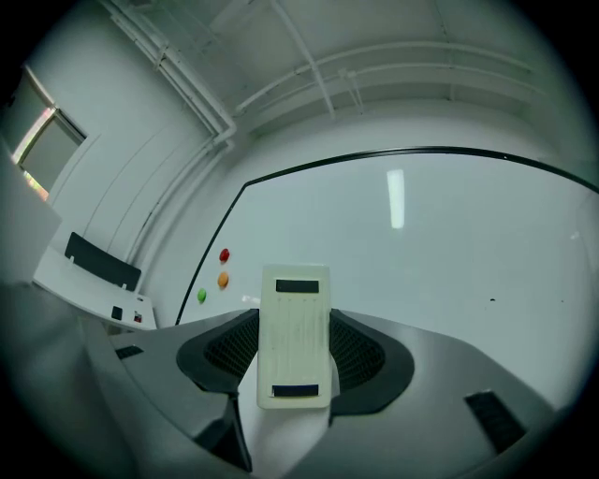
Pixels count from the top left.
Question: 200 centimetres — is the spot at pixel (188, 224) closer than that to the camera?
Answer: yes

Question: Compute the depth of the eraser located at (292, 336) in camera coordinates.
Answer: approx. 8.4 centimetres

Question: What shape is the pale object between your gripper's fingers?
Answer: Rectangular with rounded corners

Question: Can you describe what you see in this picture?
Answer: Your gripper holds a cream-coloured block with two dark strips in front of a large whiteboard with red, orange and green round pieces on its left side, in a pale room with pipes along the ceiling.

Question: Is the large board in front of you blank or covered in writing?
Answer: Blank, no writing visible

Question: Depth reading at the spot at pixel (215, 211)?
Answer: approx. 122.0 centimetres

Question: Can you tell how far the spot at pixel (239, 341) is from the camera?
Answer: approx. 6.4 centimetres

